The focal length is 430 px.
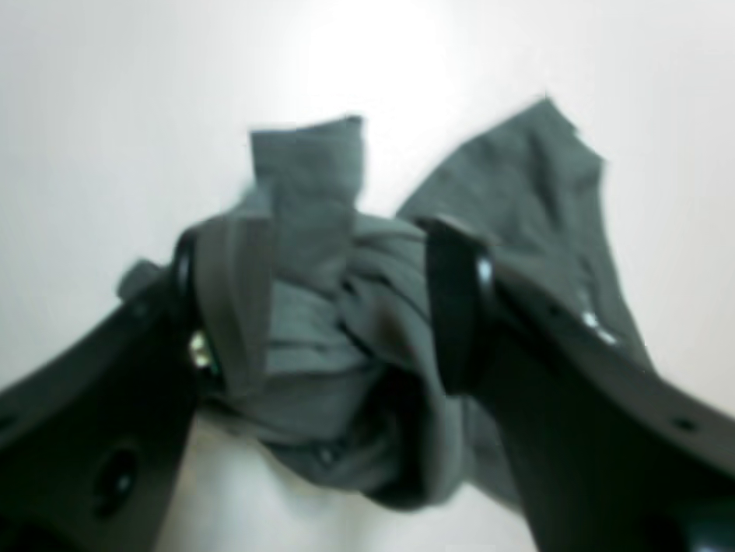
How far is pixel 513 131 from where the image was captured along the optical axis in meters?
0.224

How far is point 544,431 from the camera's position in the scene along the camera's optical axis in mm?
72

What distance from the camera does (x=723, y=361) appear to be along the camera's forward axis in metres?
0.262

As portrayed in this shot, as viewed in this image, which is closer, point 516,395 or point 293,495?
point 516,395

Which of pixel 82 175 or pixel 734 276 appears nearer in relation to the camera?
pixel 82 175

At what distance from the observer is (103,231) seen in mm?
195

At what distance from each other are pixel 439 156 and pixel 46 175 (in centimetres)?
18.9

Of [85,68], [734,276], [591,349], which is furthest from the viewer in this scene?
[734,276]

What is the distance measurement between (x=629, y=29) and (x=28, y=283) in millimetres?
337

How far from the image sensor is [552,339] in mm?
70

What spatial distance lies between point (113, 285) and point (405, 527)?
196 mm

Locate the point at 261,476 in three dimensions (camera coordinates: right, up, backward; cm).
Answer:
(-5.4, -10.3, -21.5)

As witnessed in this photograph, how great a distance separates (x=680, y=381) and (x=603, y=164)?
0.136 metres

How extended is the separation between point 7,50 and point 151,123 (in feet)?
0.230

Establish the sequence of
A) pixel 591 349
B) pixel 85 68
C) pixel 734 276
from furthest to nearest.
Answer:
pixel 734 276, pixel 85 68, pixel 591 349

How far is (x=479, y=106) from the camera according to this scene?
0.227m

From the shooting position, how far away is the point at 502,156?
0.217 metres

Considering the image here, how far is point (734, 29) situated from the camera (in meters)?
0.253

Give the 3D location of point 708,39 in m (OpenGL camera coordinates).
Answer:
(0.194, 0.135, -0.250)

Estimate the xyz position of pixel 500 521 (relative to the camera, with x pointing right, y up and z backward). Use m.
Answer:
(0.074, -0.138, -0.242)

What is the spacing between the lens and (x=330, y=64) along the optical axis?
0.211 m

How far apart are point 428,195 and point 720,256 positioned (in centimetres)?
18.5

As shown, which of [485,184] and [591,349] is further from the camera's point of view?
[485,184]
